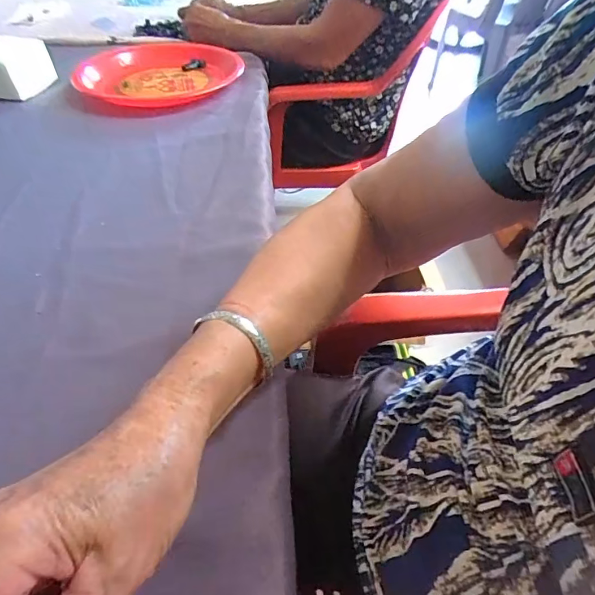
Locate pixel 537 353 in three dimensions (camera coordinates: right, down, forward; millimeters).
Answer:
(111, 26, 205)

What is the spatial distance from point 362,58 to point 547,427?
773mm

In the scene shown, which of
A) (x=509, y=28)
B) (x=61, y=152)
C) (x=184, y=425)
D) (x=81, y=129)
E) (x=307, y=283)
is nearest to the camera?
(x=184, y=425)

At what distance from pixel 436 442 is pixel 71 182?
0.47 meters

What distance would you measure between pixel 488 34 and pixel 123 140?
190.8cm

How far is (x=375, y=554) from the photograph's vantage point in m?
0.26

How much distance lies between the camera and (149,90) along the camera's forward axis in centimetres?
67.1

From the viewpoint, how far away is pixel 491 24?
1.83 m

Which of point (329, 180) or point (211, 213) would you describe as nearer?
point (211, 213)

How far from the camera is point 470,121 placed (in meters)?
0.24

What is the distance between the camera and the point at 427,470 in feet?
0.84

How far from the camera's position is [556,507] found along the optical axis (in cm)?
17.8

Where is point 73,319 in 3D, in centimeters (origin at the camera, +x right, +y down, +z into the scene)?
(-17.9, 1.7, 35.5)

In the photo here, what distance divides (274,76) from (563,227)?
0.75 m

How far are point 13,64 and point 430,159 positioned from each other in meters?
0.71

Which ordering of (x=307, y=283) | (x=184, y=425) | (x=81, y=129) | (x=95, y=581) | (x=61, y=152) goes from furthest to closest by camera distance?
(x=81, y=129) → (x=61, y=152) → (x=307, y=283) → (x=184, y=425) → (x=95, y=581)

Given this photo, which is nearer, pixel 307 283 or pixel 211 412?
pixel 211 412

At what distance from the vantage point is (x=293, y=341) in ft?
0.91

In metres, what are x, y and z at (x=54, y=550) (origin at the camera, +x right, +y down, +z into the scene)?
(-0.089, 0.092, 0.162)

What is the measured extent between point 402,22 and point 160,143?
45.7 centimetres

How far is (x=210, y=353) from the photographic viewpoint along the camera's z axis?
232 millimetres

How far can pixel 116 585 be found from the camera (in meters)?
0.17

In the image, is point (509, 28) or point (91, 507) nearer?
point (91, 507)
